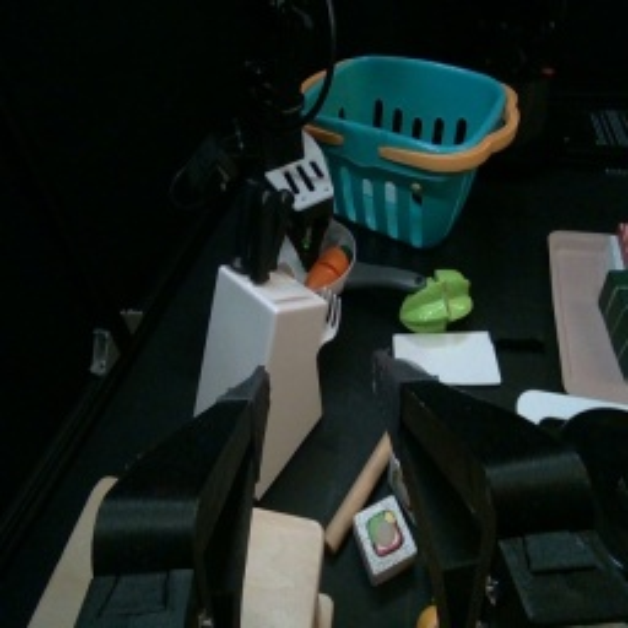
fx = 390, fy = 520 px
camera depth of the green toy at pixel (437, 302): 0.363 m.
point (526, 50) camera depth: 0.475 m.
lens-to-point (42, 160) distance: 0.300 m.
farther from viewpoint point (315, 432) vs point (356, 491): Point (315, 432).
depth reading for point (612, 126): 0.532 m.
